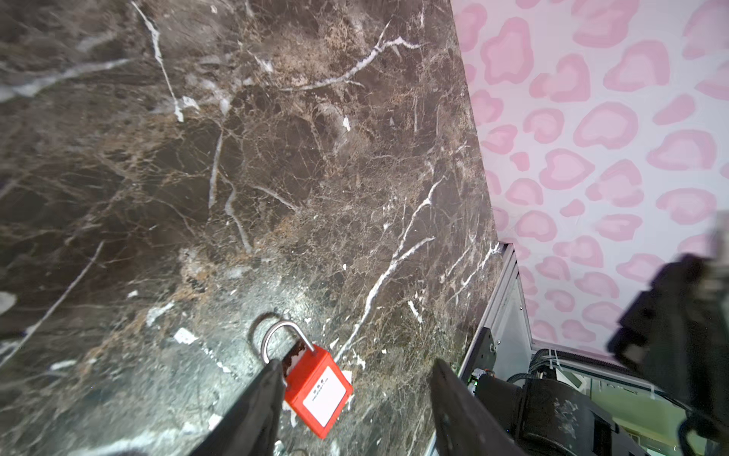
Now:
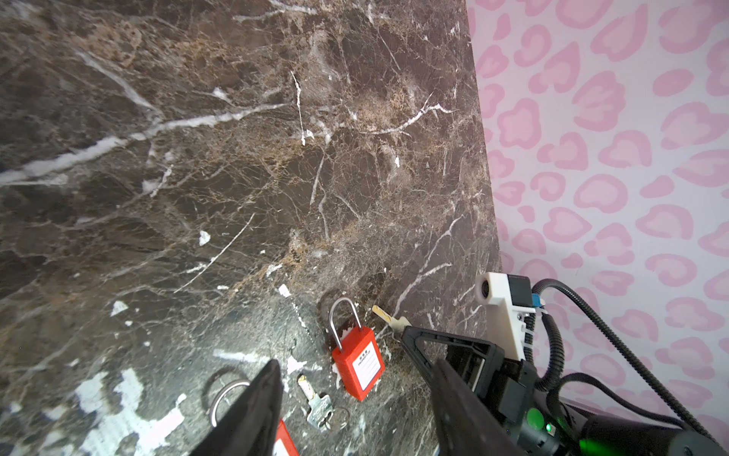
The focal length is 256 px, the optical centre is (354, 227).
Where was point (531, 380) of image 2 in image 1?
moved
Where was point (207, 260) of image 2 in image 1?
[19, 334]
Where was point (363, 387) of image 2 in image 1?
[324, 422]
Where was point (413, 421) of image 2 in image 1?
[402, 422]
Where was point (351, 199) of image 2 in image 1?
[280, 187]
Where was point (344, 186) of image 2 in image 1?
[265, 171]
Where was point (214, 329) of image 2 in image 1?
[60, 427]
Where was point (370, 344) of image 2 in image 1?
[328, 370]
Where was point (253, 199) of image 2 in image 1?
[95, 220]
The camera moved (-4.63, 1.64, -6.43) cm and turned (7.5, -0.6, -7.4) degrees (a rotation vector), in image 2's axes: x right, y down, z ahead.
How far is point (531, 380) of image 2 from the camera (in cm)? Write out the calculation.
Match in image 1: it moved, so can't triangulate
Depth ~ 21.0 cm
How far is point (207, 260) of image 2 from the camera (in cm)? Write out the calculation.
Match in image 1: (19, 334)
Lens distortion: small
Without the rotation = (19, 334) rotated by (-7.5, 0.6, 7.4) degrees = (-5, 327)
Shift in x = -5 - 207 = -212 px
Pixels from centre = -5 - 354 = -359 px
Depth = (focal length * move right - pixels from centre * move ahead) / shift = (256 * (-4.63) - (-359) * (-6.43)) / (-212) = (-1185.28 - 2308.37) / (-212) = -3493.65 / (-212) = 16.5 cm
